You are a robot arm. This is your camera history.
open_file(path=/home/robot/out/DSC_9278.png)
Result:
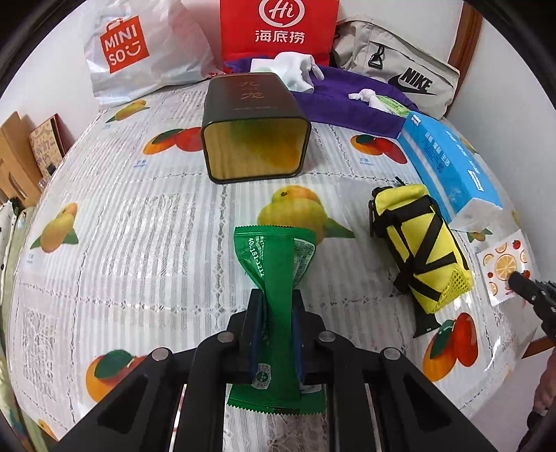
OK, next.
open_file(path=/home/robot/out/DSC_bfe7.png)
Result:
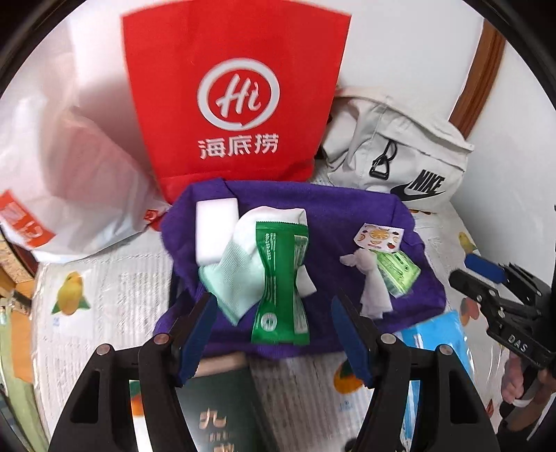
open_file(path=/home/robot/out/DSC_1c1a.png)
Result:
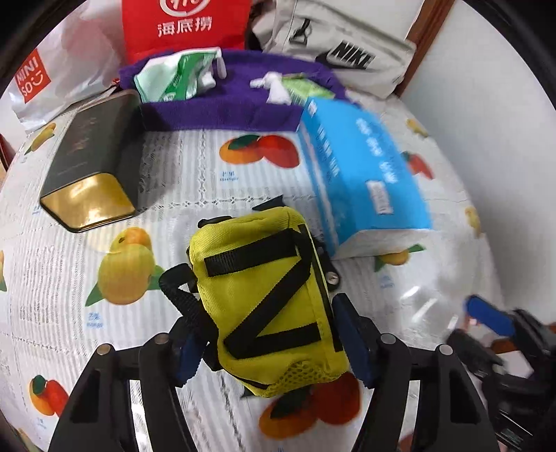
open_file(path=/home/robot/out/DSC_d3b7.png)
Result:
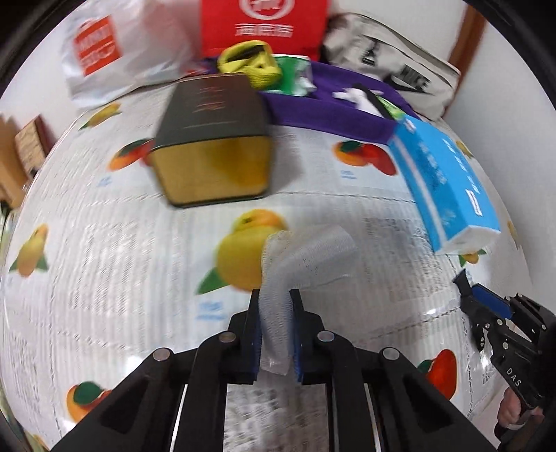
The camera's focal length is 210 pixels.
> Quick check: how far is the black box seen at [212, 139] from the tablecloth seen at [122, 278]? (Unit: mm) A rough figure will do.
113 mm
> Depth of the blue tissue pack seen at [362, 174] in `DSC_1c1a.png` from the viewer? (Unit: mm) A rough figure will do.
141 mm
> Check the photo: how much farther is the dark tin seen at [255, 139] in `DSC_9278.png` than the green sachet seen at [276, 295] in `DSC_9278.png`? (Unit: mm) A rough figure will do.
34 mm
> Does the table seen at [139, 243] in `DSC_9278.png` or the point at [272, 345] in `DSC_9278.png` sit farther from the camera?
the table seen at [139, 243] in `DSC_9278.png`
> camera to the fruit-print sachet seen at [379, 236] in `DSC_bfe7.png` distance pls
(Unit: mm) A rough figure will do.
273 mm
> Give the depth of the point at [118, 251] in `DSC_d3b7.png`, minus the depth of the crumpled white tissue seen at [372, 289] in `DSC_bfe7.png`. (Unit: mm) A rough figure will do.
-101 mm
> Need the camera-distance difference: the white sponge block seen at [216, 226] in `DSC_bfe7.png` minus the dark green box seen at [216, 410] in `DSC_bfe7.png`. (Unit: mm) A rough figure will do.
114 mm
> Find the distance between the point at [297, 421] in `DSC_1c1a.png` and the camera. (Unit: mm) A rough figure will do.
116 mm
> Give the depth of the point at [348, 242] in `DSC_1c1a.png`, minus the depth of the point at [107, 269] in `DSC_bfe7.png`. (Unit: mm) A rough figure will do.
-78 mm
